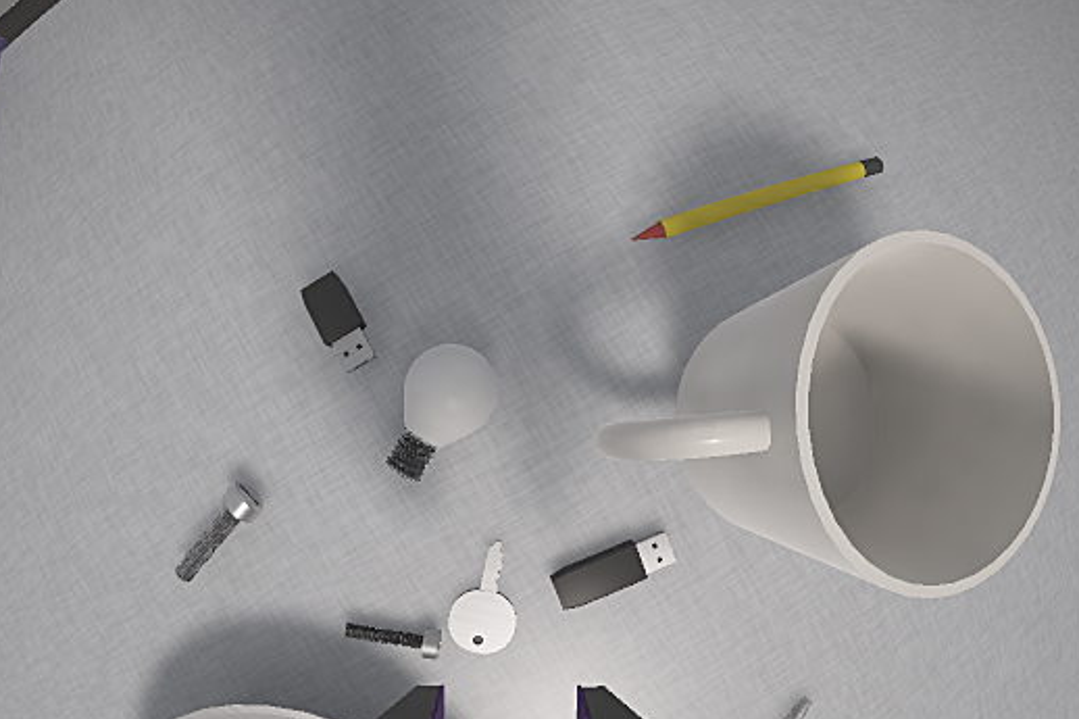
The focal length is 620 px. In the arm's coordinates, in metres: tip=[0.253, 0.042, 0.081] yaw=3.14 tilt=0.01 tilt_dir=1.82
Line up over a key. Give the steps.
Key: pixel (484, 611)
Spot straight below the gripper: (511, 626)
Error right in the picture ≈ -0.010 m
Error up in the picture ≈ 0.006 m
Picture right, in the arm's axes = (cos(yaw), sin(yaw)) = (cos(3.14), sin(3.14)) = (-1.000, 0.002)
Picture up, in the arm's axes = (-sin(yaw), cos(yaw)) = (-0.002, -1.000)
Move = error right × picture right + error up × picture up = -0.010 × (-1.000, 0.002) + 0.006 × (-0.002, -1.000) = (0.010, -0.006) m
Target = tip + move = (0.253, 0.042) + (0.010, -0.006) = (0.263, 0.036) m
Length of the move = √(0.010² + (-0.006)²) = 0.012 m
Lined up before moving (within 0.02 m)? 0.012 < 0.02, so yes
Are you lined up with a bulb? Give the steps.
Bulb: pixel (442, 405)
Spot straight below the gripper: (511, 626)
Error right in the picture ≈ -0.022 m
Error up in the picture ≈ 0.078 m
Picture right, in the arm's axes = (cos(yaw), sin(yaw)) = (cos(3.14), sin(3.14)) = (-1.000, 0.002)
Picture up, in the arm's axes = (-sin(yaw), cos(yaw)) = (-0.002, -1.000)
Move = error right × picture right + error up × picture up = -0.022 × (-1.000, 0.002) + 0.078 × (-0.002, -1.000) = (0.022, -0.078) m
Target = tip + move = (0.253, 0.042) + (0.022, -0.078) = (0.275, -0.036) m
Length of the move = √(0.022² + (-0.078)²) = 0.081 m
Lined up (within 0.02 m)? 0.081 ≥ 0.02, so no
